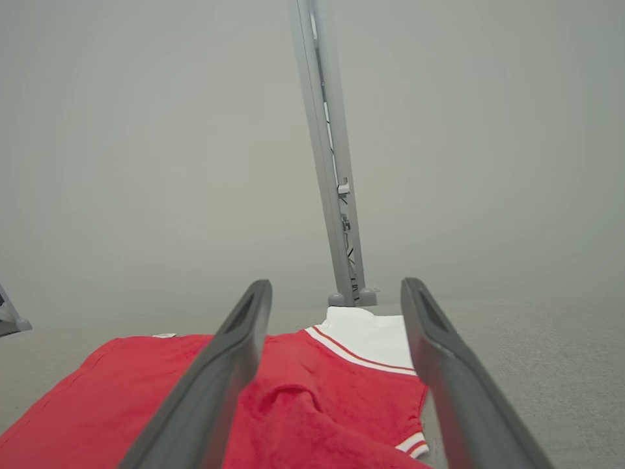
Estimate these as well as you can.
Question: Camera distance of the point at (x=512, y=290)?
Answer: Approximately 652 millimetres

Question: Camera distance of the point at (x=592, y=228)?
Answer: Approximately 571 millimetres

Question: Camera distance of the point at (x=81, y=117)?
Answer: Approximately 679 millimetres

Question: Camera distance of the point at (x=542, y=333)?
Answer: Approximately 324 millimetres

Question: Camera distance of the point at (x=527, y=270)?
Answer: Approximately 630 millimetres

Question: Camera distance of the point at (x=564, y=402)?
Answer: Approximately 239 millimetres

